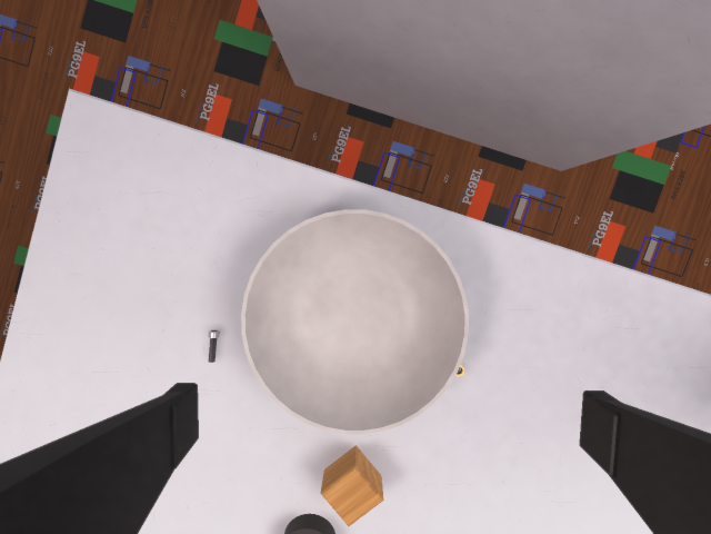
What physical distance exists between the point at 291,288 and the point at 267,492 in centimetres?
18.6

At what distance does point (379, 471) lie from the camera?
0.36m

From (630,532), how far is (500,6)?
1.854 ft

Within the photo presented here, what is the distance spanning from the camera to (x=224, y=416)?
363 millimetres

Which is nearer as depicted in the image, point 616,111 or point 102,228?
point 102,228

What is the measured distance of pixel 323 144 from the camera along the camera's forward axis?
3.521ft

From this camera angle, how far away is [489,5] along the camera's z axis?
0.50m

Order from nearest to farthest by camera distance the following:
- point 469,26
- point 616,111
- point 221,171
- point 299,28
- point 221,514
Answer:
point 221,171 → point 221,514 → point 469,26 → point 616,111 → point 299,28

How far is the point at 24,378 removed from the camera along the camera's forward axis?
0.36 m

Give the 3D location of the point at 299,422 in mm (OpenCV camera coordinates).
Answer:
(-49, 135, 363)

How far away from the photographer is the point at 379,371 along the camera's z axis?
1.146 feet

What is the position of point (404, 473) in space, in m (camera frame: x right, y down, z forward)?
(0.043, 0.181, 0.365)

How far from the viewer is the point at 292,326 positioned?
346 mm

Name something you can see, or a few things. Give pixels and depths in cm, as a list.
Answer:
- block [352, 486]: 32.9 cm
- bowl [354, 322]: 35.1 cm
- bolt [212, 344]: 35.1 cm

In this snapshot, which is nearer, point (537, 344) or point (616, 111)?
point (537, 344)

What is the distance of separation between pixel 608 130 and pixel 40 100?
1326mm

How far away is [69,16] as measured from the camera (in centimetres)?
105.9

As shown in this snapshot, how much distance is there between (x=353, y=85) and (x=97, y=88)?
682 mm
